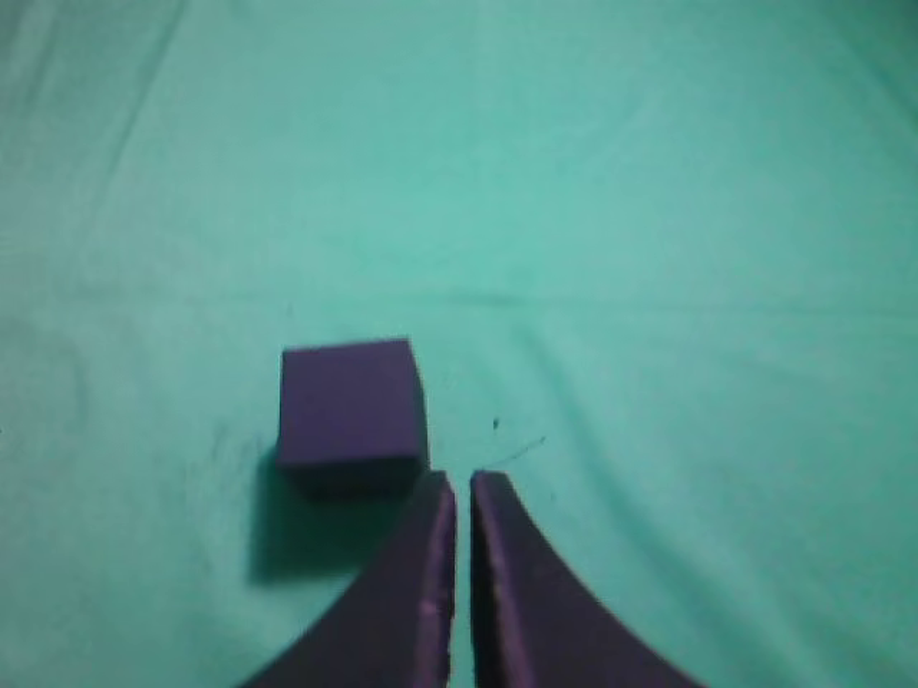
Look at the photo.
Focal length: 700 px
1. Would the hand remain short of the block at <352, 409> following a 6 cm forward move along its axis?
A: No B: Yes
B
2. The block at <352, 409>, left or right of the fingertips, and how much?
A: right 4.1 cm B: left 4.1 cm
B
